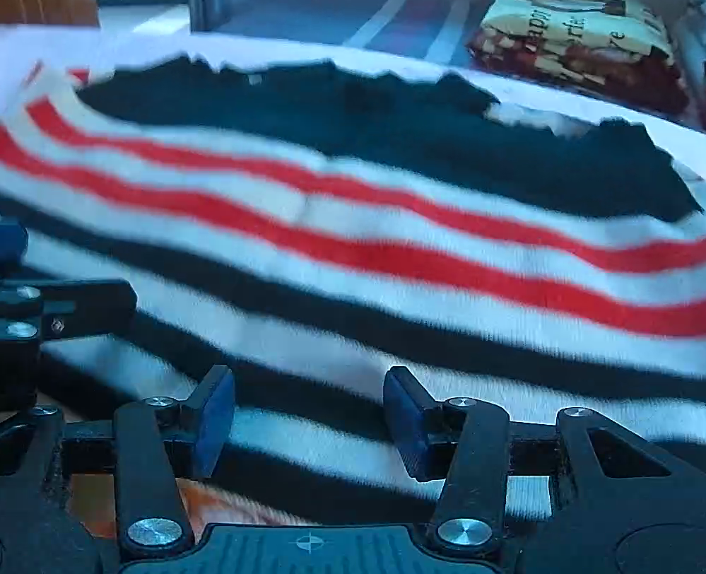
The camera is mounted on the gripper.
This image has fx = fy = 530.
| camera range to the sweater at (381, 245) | 21.1 cm. |
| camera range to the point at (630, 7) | 111.3 cm. |
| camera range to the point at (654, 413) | 15.9 cm. |
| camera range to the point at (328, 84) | 34.8 cm. |
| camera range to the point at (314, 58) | 39.9 cm. |
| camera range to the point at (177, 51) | 42.3 cm. |
